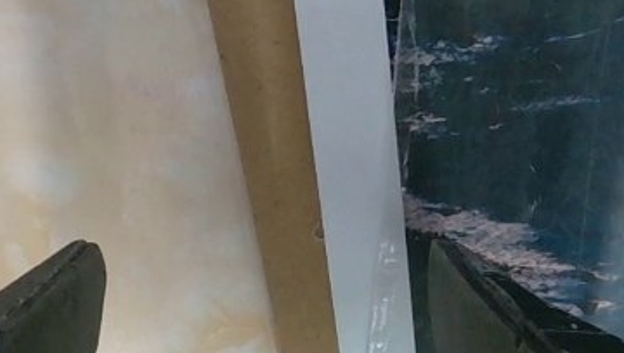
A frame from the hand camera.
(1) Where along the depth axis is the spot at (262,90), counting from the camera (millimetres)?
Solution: roughly 152 millimetres
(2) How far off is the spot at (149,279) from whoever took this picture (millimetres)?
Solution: roughly 173 millimetres
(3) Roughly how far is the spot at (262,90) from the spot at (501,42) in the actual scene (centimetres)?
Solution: roughly 4.7 centimetres
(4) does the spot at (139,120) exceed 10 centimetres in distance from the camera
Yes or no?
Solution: yes
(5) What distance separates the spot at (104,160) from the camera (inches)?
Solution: roughly 6.5 inches
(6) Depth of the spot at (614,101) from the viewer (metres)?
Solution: roughly 0.140 metres
